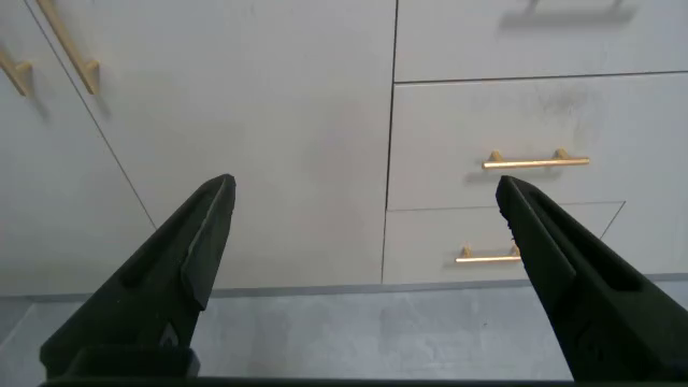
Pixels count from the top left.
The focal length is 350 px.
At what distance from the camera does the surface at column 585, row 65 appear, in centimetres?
43.9

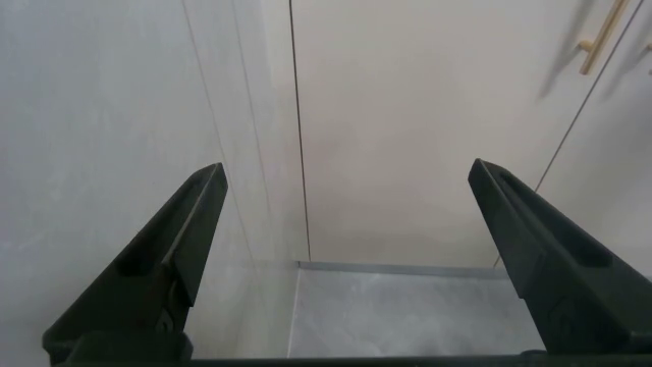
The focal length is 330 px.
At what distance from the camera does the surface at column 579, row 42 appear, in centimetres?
40.0

